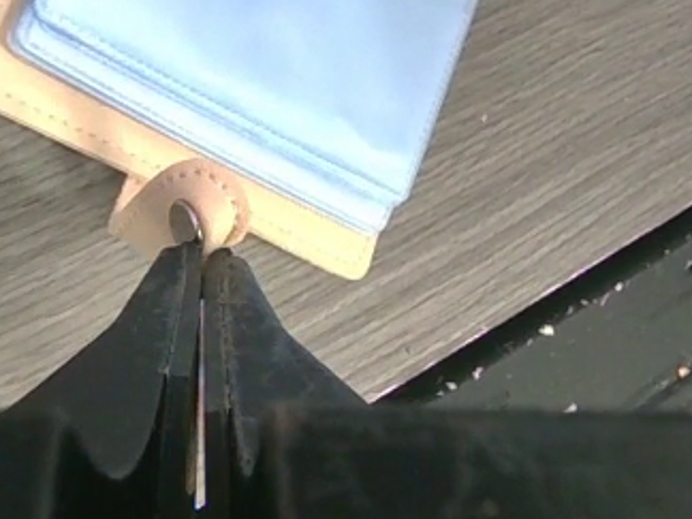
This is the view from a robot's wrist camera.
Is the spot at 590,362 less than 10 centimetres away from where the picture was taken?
no
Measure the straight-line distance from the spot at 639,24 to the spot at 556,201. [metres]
0.058 metres
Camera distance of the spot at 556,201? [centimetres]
26.8 centimetres
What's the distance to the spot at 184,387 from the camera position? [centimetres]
9.1 centimetres
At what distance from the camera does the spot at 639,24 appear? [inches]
10.8 inches
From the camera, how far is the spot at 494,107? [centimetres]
24.7 centimetres
